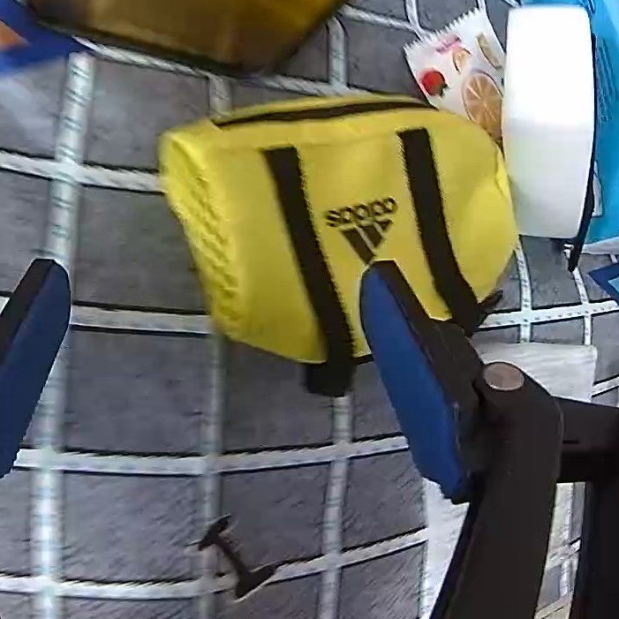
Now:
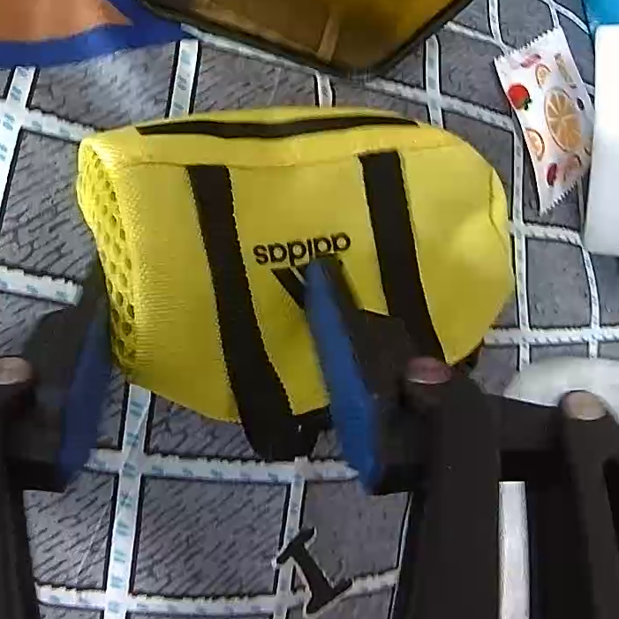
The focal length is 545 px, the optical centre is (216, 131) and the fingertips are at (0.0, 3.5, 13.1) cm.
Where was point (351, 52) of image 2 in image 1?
[246, 53]
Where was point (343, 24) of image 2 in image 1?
[237, 27]
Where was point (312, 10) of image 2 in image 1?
[204, 15]
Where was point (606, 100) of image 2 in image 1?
[517, 85]
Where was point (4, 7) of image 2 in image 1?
out of view
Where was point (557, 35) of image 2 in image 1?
[479, 16]
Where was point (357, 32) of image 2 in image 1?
[250, 34]
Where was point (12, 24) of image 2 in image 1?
out of view
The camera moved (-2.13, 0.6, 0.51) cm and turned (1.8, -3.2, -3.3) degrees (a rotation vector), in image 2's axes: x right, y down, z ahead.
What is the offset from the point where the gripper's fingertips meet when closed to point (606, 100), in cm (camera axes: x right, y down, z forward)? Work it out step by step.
Match in image 1: (517, 85)
Lens distortion: too large to triangulate
Depth ≈ 13.7 cm
Right of the camera ≈ 12.1 cm
Down from the camera ≈ -1.0 cm
Offset = (right, down, depth) - fingertips = (12.1, -1.0, 13.7) - (0.0, 3.5, 13.1) = (12.1, -4.5, 0.6) cm
Between the fingers? no
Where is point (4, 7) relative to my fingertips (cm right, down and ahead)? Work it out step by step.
Match in image 1: out of view, so can't triangulate
Depth ≈ 13.9 cm
Right of the camera ≈ -5.8 cm
Down from the camera ≈ -3.4 cm
Offset = (right, down, depth) - fingertips = (-5.8, -3.4, 13.9) - (0.0, 3.5, 13.1) = (-5.8, -6.9, 0.8) cm
Between the fingers? no
